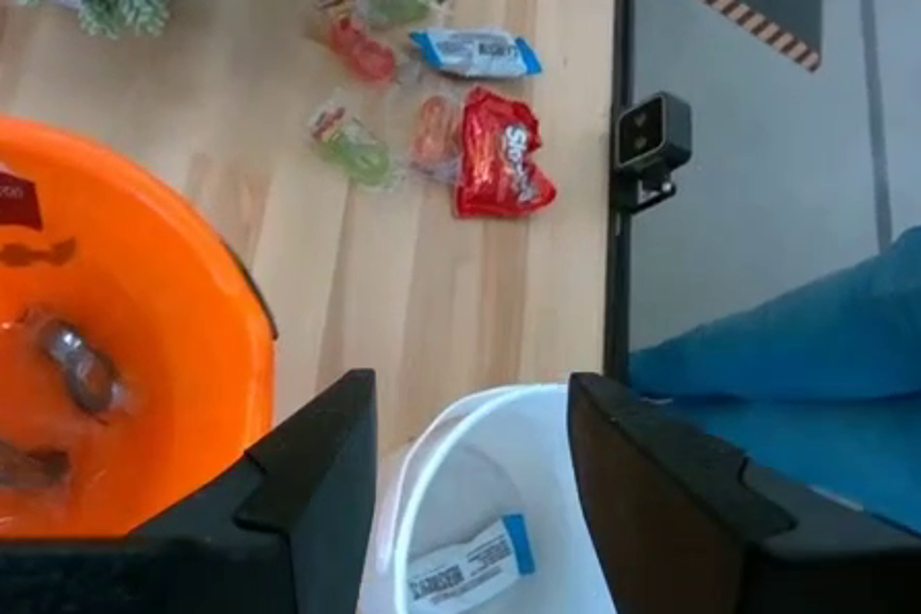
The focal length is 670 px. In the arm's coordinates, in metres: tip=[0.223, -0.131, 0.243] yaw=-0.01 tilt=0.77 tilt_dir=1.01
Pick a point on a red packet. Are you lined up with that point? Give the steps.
Red packet: pixel (502, 191)
Spot straight below the gripper: (206, 455)
Gap right in the image: about 0.162 m
Gap up in the image: about 0.161 m
Image right, in the arm's axes = (cos(yaw), sin(yaw)) = (cos(-0.01), sin(-0.01)) = (1.000, -0.010)
Image up, in the arm's axes = (-sin(yaw), cos(yaw)) = (0.010, 1.000)
Move = gap right * image right + gap up * image up = 0.162 * (1.000, -0.010) + 0.161 * (0.010, 1.000) = (0.164, 0.159) m
New position = tip + move = (0.223, -0.131) + (0.164, 0.159) = (0.387, 0.028) m
Length of the move = sqrt(0.164^2 + 0.159^2) = 0.228 m
Lined up (within 0.02 m)? 0.228 >= 0.02, so no
